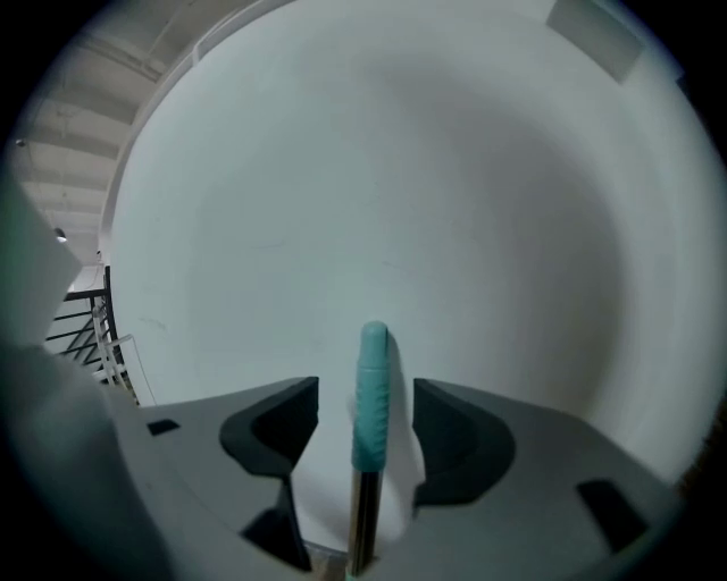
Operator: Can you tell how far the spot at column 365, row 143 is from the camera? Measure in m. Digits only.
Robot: 0.112
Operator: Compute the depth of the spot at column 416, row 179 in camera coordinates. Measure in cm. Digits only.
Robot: 10.7
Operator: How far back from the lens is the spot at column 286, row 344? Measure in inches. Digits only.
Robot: 5.4
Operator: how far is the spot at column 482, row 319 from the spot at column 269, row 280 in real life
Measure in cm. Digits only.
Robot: 17.0
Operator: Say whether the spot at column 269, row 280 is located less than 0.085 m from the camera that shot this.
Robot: no
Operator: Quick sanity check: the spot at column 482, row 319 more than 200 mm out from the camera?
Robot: no
